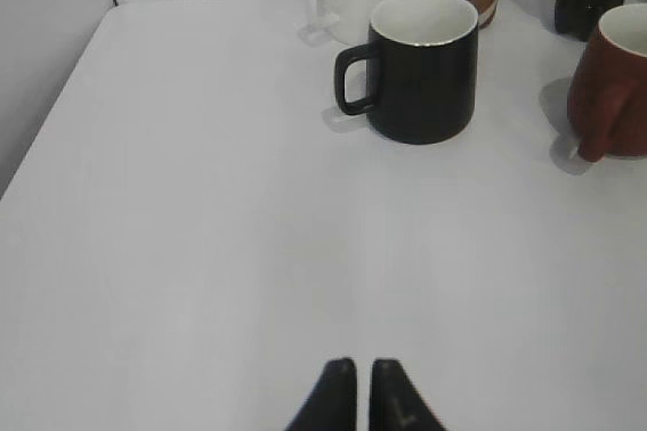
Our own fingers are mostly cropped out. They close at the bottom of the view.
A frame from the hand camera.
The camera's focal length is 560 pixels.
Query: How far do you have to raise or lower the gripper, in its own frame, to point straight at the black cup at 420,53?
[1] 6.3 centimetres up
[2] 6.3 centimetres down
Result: 1
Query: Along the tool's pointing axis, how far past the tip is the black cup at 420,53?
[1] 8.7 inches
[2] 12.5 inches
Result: 2
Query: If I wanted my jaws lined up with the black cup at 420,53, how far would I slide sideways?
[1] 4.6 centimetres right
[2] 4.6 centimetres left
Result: 1
